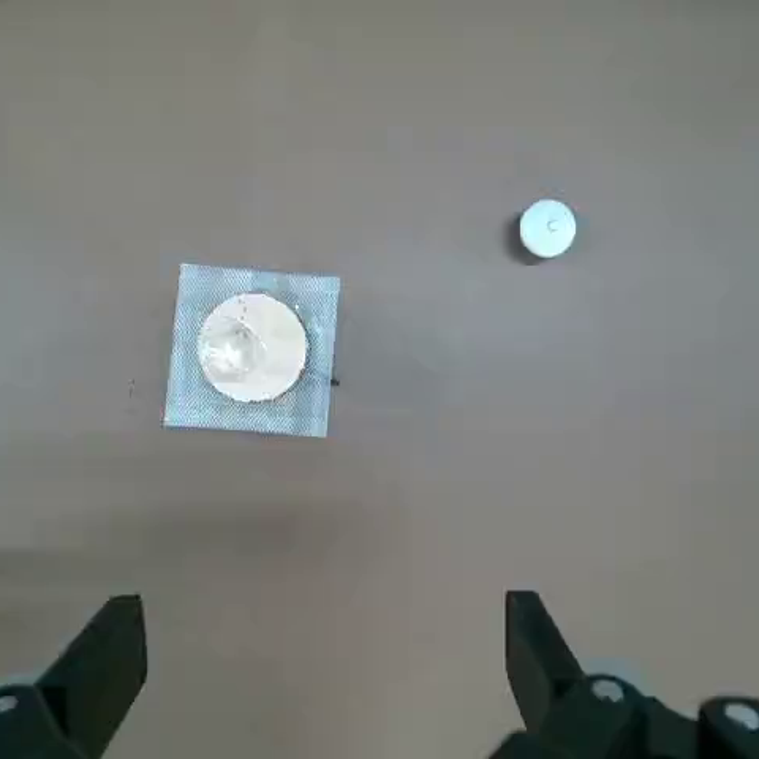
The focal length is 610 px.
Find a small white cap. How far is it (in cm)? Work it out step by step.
Position in the image: (546, 222)
Edge pixels: (548, 200), (548, 258)
Apparent span = 258 - 200 = 58 px
Actual span ≈ 5.4 cm
Depth = focal length × actual span / apparent span = 610 × 5.4 / 58 = 56.8 cm
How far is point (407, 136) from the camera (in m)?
0.601
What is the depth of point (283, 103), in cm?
60.0
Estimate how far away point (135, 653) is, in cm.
13.6
